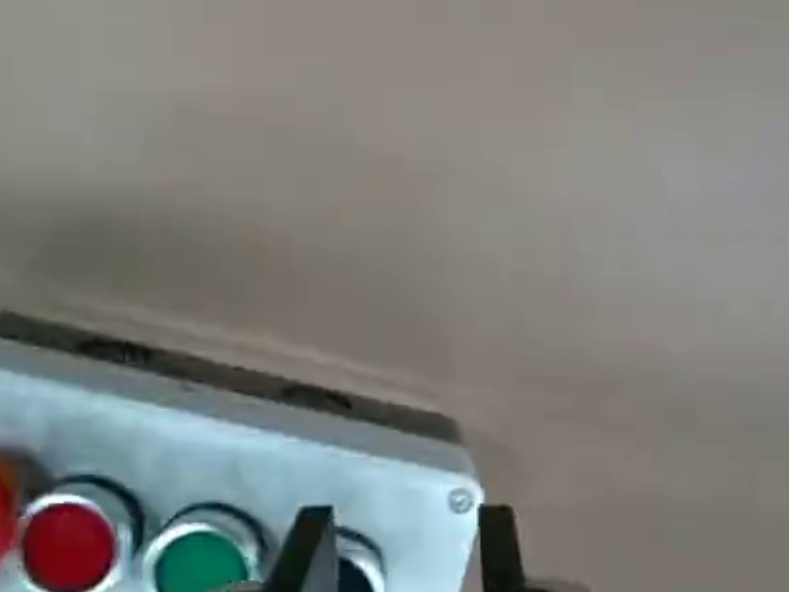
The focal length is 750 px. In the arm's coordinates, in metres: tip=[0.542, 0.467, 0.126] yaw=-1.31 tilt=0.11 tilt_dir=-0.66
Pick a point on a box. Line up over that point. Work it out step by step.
Box: pixel (278, 486)
Where the gripper would land: (406, 470)
Gap right in the picture: about -0.034 m
Gap up in the picture: about -0.002 m
Picture right, in the arm's axes = (cos(yaw), sin(yaw)) = (cos(-1.31), sin(-1.31)) = (0.258, -0.966)
Picture up, in the arm's axes = (-sin(yaw), cos(yaw)) = (0.966, 0.258)
Move = gap right * picture right + gap up * picture up = -0.034 * (0.258, -0.966) + (-0.002) * (0.966, 0.258) = (-0.011, 0.032) m
Target = tip + move = (0.542, 0.467) + (-0.011, 0.032) = (0.531, 0.499) m
Distance to move = sqrt((-0.011)^2 + 0.032^2) = 0.034 m
Lined up before the move (within 0.02 m)? 0.034 >= 0.02, so no
